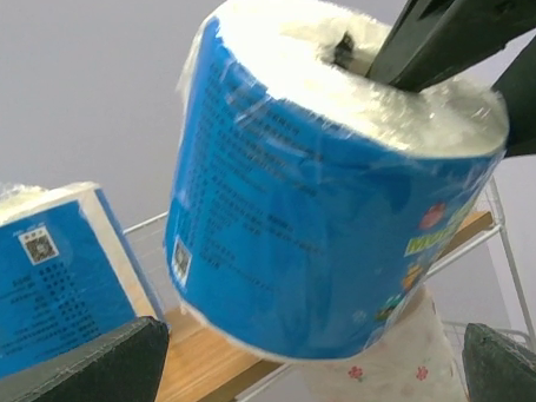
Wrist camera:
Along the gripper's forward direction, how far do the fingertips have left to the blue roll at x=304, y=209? Approx. 2.8cm.
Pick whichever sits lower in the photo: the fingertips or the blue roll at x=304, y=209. The fingertips.
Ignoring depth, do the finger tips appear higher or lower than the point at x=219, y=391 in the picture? Higher.
